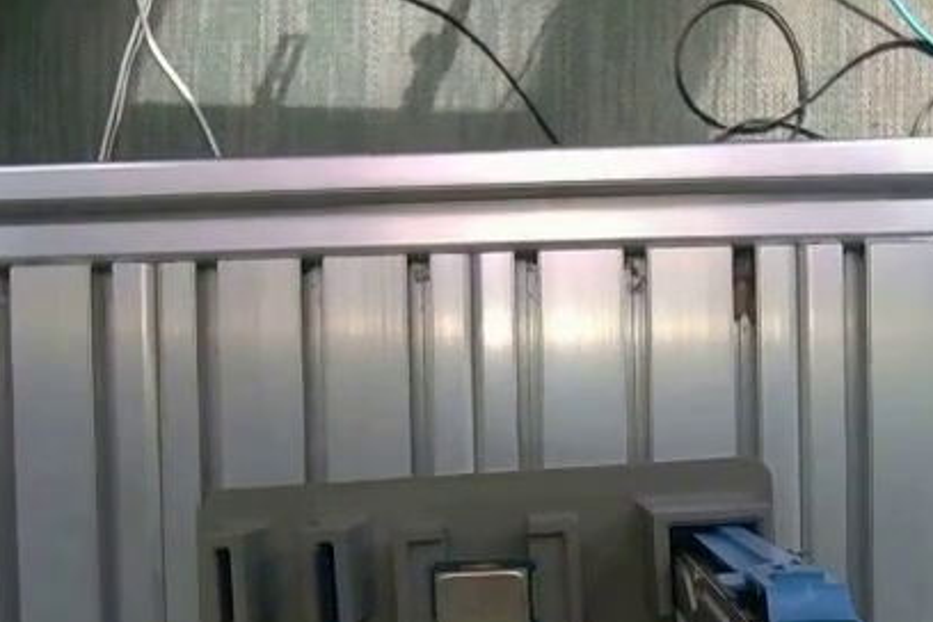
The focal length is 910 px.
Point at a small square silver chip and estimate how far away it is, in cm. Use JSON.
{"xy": [479, 611], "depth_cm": 31.5}
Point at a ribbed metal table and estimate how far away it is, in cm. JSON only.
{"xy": [44, 463], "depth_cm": 34.0}
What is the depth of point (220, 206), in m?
0.338
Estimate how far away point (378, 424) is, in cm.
33.6
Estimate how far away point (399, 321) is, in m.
0.335
